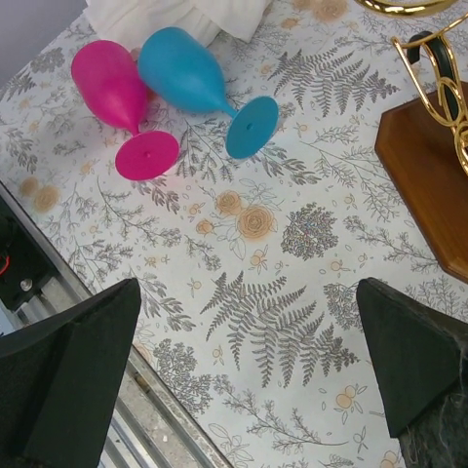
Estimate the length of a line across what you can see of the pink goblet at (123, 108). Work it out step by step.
Actual size ~ 18.3 cm
Endpoints: (90, 43), (157, 175)
Size in the image = sqrt((157 - 90)**2 + (175 - 43)**2) = 148 px
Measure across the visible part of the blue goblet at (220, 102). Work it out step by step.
Actual size ~ 18.1 cm
Endpoints: (147, 40), (267, 141)
Size in the image = sqrt((267 - 147)**2 + (141 - 40)**2) = 157 px
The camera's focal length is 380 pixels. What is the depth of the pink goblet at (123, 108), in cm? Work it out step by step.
Depth = focal length * actual size / size in the image = 380 * 18.3 / 148 = 47.0 cm
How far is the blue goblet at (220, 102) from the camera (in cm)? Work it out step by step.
Depth = focal length * actual size / size in the image = 380 * 18.1 / 157 = 43.8 cm
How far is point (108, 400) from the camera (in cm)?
11.8
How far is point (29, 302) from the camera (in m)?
0.446
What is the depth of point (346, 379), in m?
0.334
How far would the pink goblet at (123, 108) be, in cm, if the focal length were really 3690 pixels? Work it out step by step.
Depth = focal length * actual size / size in the image = 3690 * 18.3 / 148 = 456.3 cm
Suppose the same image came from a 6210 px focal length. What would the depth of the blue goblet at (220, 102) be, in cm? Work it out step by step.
Depth = focal length * actual size / size in the image = 6210 * 18.1 / 157 = 715.9 cm
